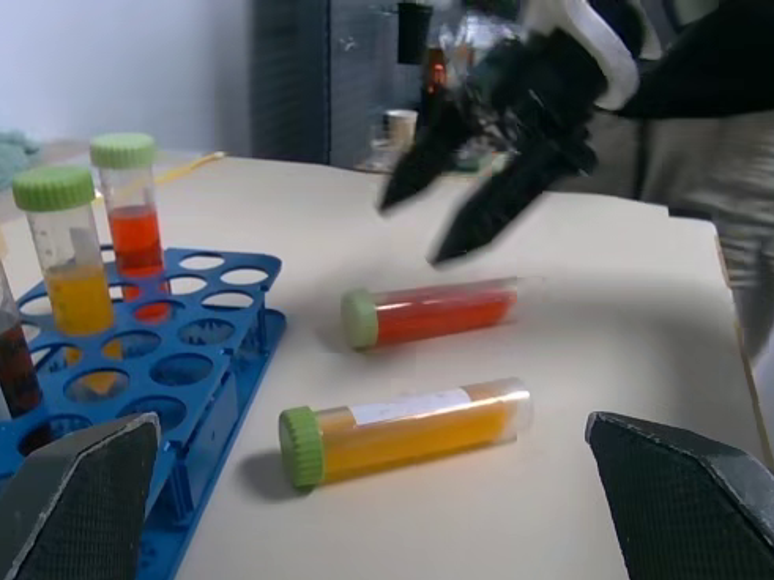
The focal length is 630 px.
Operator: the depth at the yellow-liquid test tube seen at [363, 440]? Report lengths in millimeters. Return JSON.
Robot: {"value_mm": 261}
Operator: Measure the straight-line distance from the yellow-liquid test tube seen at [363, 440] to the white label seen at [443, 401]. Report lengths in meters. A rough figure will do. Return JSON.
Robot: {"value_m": 0.04}
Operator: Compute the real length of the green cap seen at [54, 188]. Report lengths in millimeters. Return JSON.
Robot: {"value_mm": 32}
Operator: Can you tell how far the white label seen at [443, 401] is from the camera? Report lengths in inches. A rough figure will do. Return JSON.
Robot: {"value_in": 11}
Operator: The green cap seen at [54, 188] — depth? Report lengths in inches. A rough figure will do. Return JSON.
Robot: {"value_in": 10}
